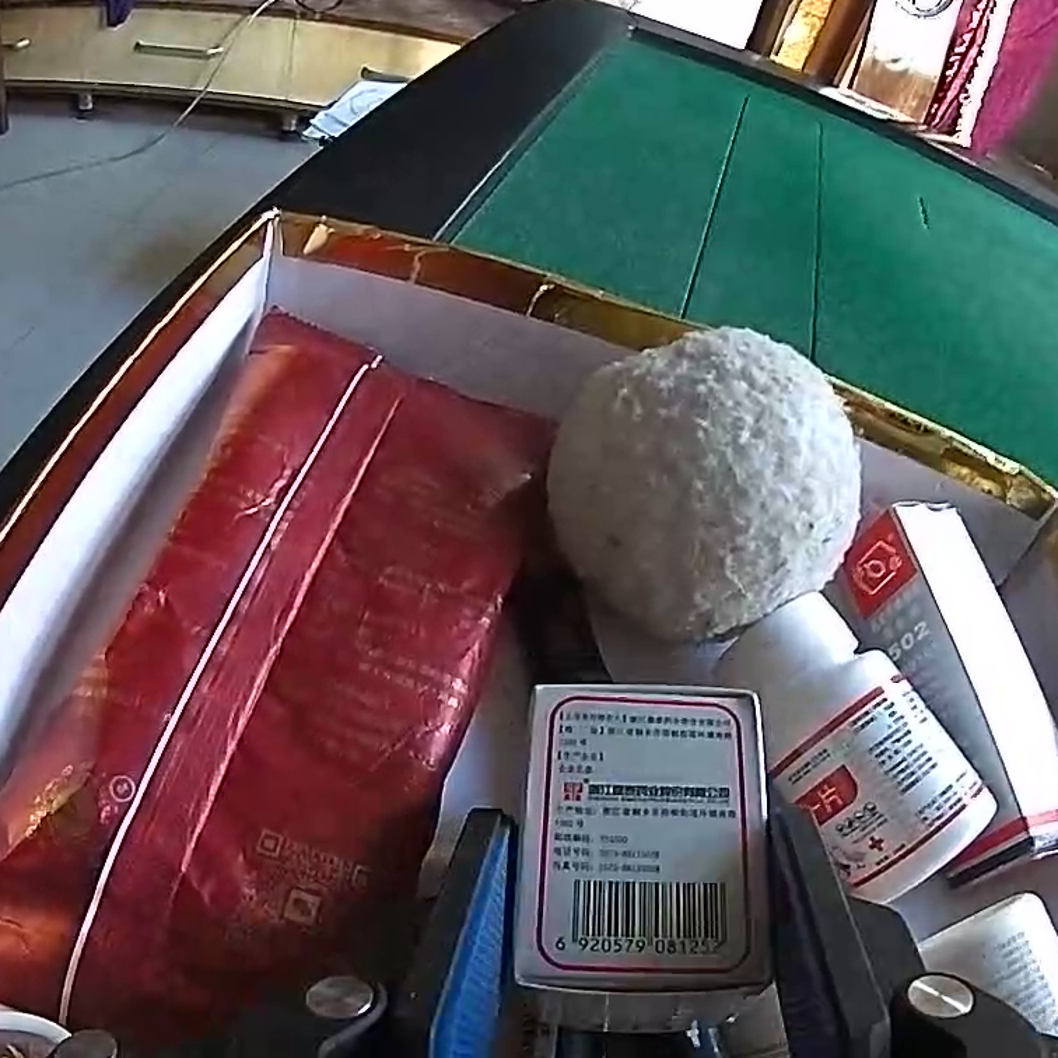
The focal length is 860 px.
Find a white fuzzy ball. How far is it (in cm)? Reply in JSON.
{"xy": [700, 465], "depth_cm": 15.0}
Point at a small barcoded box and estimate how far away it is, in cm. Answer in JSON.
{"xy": [645, 787], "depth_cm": 11.5}
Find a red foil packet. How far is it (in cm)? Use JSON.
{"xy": [210, 824], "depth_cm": 11.6}
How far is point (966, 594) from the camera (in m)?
0.19
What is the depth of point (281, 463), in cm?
15.5
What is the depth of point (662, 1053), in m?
0.13
